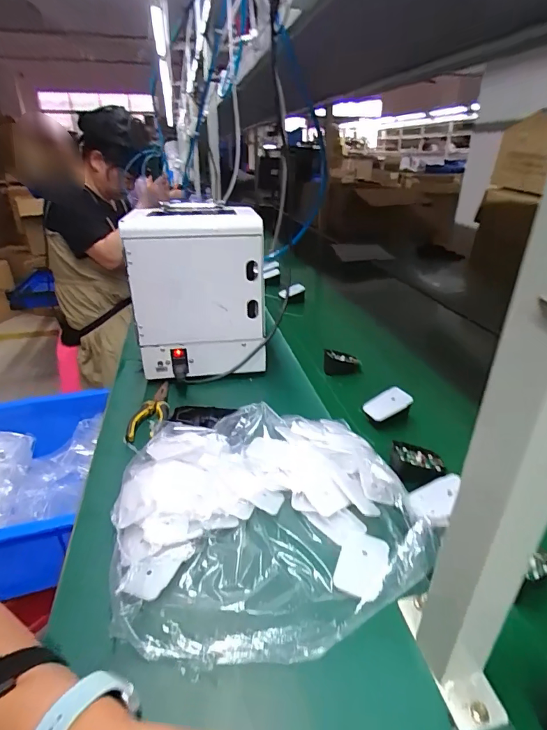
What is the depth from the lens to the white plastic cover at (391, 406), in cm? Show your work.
Edges: (366, 416), (408, 393)
Physical size parallel to the image plane ~ 7.3 cm
Apparent size = sqrt((408 - 366)**2 + (416 - 393)**2) = 48 px
Focal length ~ 410 px
Depth = focal length * physical size / apparent size = 410 * 7.3 / 48 = 62.4 cm
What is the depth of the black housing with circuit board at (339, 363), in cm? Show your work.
Edges: (323, 364), (360, 364)
Physical size parallel to the image plane ~ 7.2 cm
Apparent size = 360 - 323 = 37 px
Depth = focal length * physical size / apparent size = 410 * 7.2 / 37 = 79.8 cm
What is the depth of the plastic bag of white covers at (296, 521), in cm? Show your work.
Edges: (115, 539), (439, 539)
Physical size parallel to the image plane ~ 35.9 cm
Apparent size = 439 - 115 = 324 px
Depth = focal length * physical size / apparent size = 410 * 35.9 / 324 = 45.4 cm
